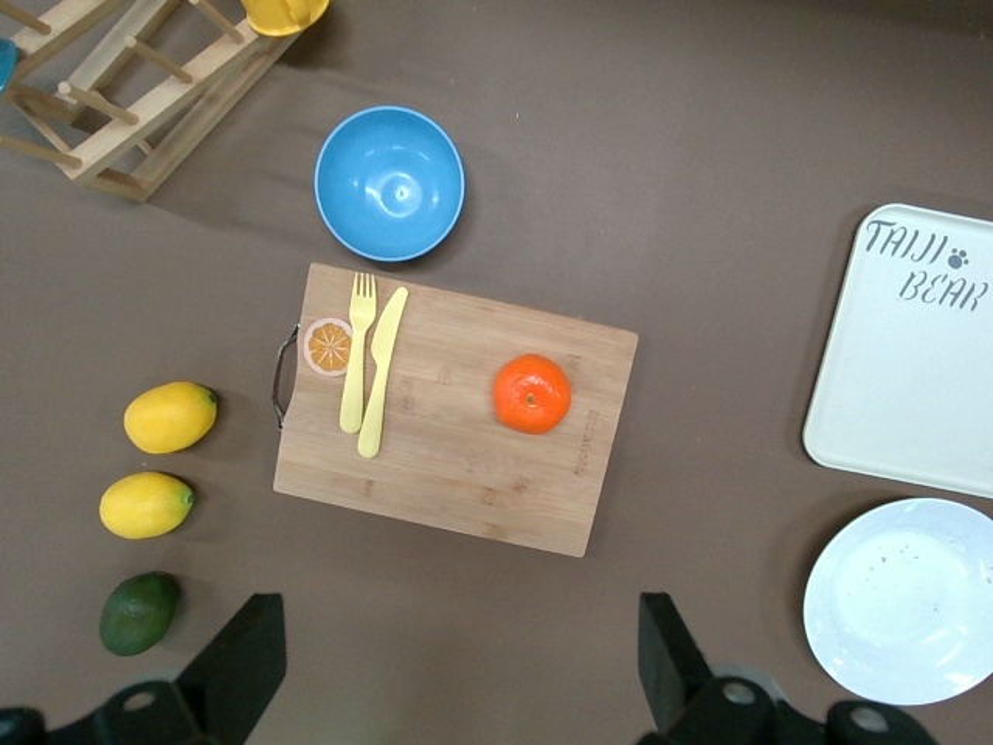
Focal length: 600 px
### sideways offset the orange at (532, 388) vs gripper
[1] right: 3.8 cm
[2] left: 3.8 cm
[1] right: 3.8 cm

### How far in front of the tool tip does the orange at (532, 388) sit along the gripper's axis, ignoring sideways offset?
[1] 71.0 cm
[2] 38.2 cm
[2] 38.2 cm

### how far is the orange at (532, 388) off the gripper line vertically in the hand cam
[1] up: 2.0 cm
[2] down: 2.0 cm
[1] up: 2.0 cm

